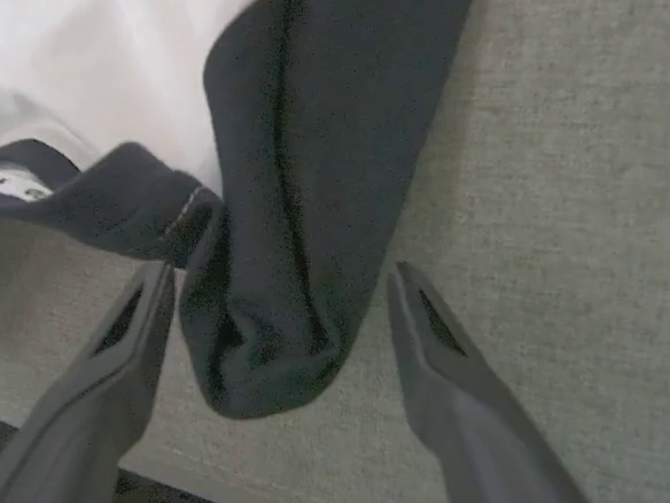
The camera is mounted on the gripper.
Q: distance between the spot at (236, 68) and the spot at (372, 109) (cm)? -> 3.4
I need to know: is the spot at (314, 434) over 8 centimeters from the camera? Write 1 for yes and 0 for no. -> 1
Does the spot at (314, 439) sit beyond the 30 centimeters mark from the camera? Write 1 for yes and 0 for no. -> 0
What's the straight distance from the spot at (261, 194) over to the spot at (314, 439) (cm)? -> 6.6
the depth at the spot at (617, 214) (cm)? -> 12.6
